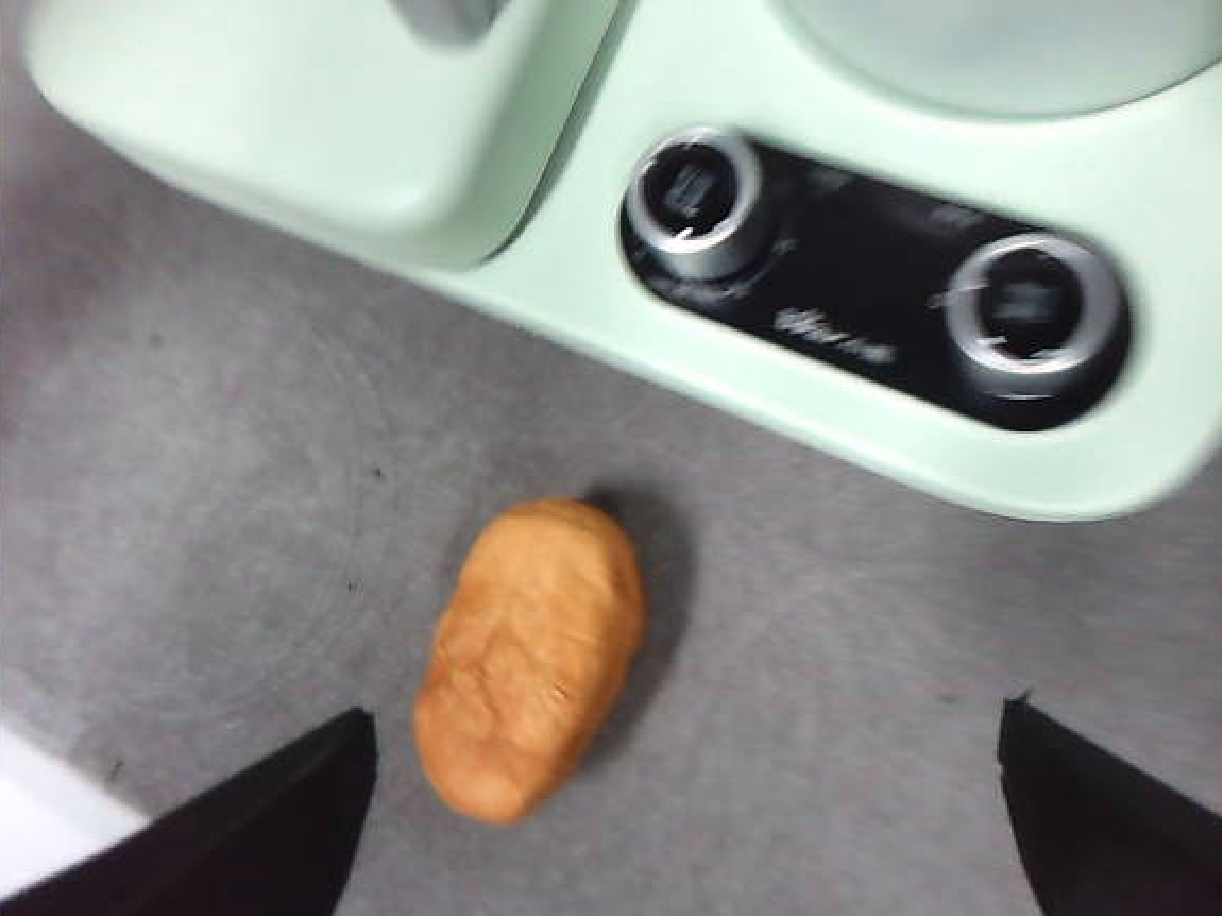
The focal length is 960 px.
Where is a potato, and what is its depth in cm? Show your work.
Position in the image: (532, 657)
Edge pixels: (462, 812), (595, 505)
Size in pixels = √((595 - 462)² + (812 - 505)²) = 335 px
True size ≈ 9.3 cm
Depth = focal length × true size / size in pixels = 960 × 9.3 / 335 = 26.7 cm
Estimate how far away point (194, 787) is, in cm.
33.5
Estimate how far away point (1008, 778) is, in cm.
11.9
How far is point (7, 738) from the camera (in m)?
0.358
